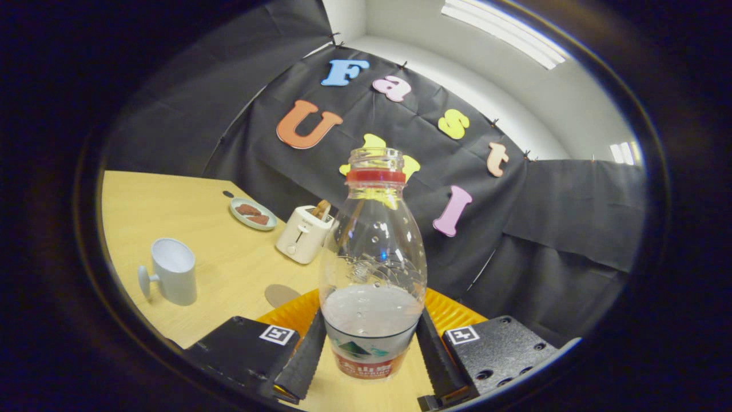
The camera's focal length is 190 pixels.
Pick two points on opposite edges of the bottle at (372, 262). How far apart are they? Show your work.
Real span ~ 5.6 cm
Edges: (320, 261), (426, 265)
Span in the image = sqrt((426 - 320)**2 + (265 - 261)**2) = 106 px
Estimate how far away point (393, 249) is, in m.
0.09
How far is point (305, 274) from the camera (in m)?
0.50
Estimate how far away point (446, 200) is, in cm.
94.0
